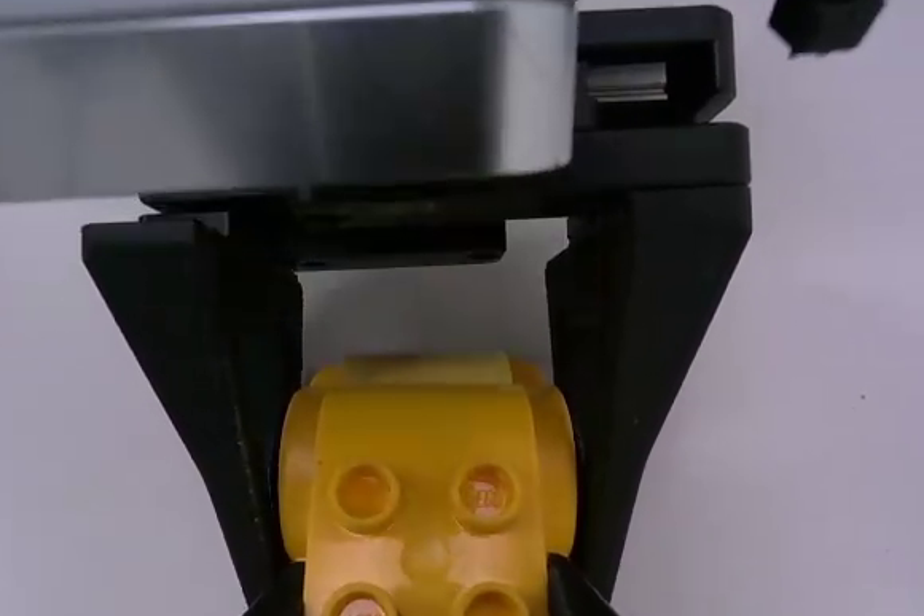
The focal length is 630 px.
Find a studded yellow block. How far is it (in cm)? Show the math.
Pixel: (429, 473)
Edge pixels: (287, 548), (569, 548)
Size in the image = 569 − 287 = 282 px
True size ≈ 4.3 cm
Depth = focal length × true size ÷ size in the image = 630 × 4.3 ÷ 282 = 9.6 cm
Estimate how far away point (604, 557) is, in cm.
11.2
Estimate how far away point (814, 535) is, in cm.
13.5
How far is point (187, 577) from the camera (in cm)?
13.7
